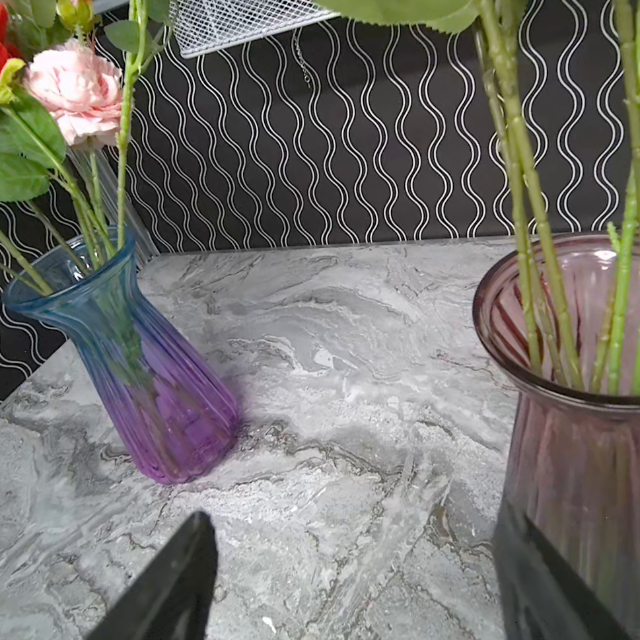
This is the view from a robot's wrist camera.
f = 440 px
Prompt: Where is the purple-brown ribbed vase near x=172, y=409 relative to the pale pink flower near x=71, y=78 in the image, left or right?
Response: Right

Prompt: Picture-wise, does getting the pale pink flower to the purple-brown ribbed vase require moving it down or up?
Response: Down

